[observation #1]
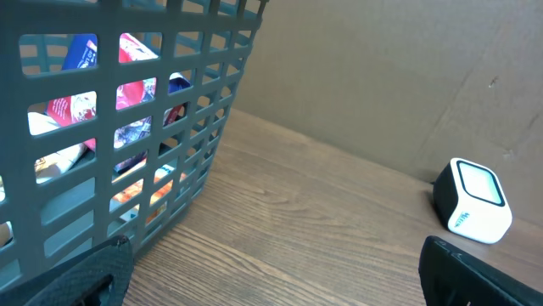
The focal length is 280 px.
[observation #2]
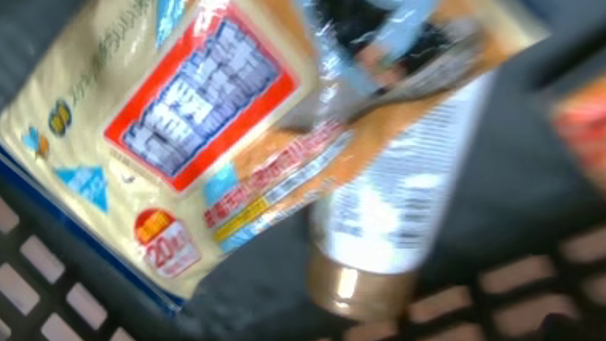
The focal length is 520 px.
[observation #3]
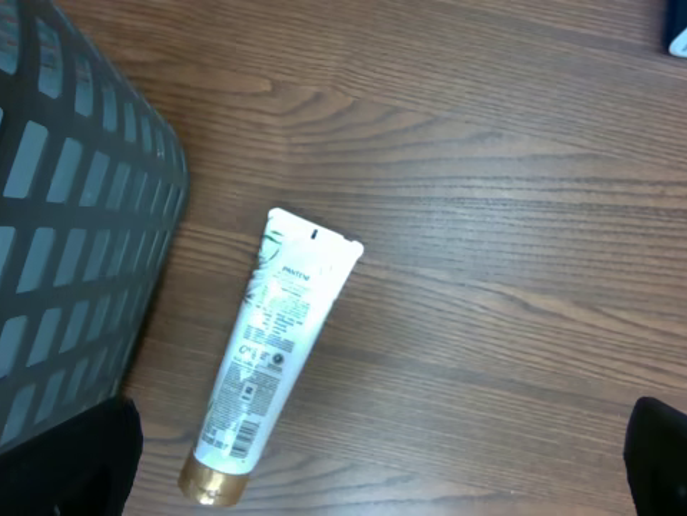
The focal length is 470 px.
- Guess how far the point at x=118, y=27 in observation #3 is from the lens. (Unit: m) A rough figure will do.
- About 0.38 m.
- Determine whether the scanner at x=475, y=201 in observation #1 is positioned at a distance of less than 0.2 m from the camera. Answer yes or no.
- no
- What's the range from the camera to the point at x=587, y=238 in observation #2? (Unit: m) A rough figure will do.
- Roughly 0.23 m.
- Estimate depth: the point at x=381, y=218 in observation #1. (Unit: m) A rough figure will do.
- About 0.44 m from the camera.
